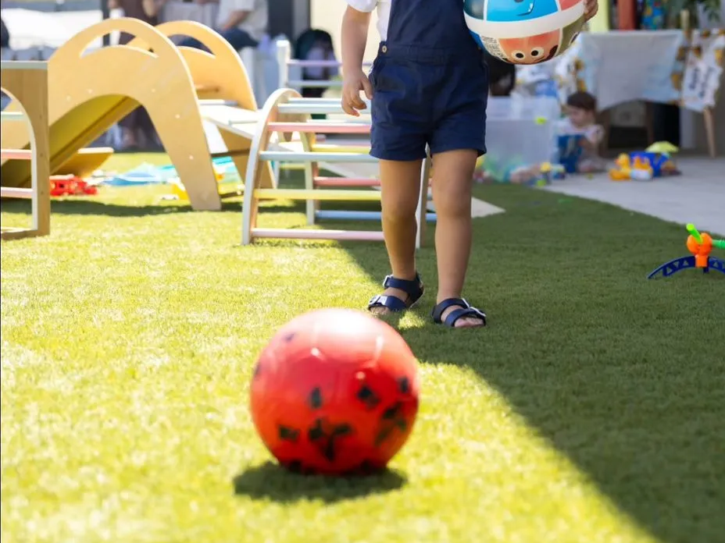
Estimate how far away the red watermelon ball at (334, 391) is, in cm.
174.6
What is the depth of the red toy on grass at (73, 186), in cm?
607.8
